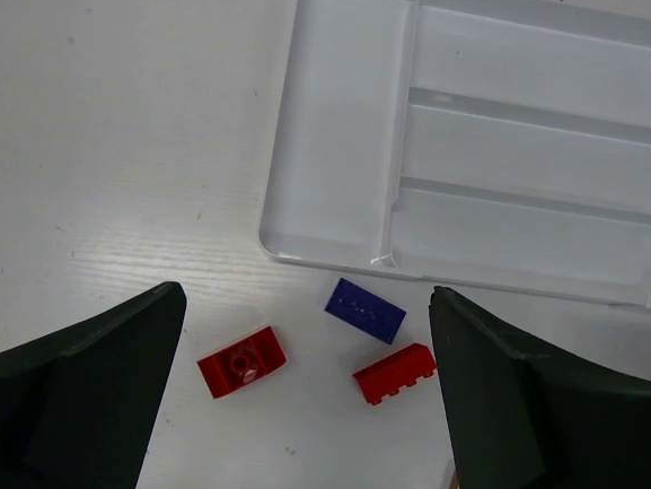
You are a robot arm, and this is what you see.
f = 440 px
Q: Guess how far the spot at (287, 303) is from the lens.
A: Roughly 0.378 m from the viewpoint.
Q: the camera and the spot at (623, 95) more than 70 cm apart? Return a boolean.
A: false
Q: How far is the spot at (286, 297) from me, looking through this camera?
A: The camera is 0.379 m from the spot at (286, 297).
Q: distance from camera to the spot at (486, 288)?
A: Close to 0.397 m.
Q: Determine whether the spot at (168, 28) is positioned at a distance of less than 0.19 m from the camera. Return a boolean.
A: false
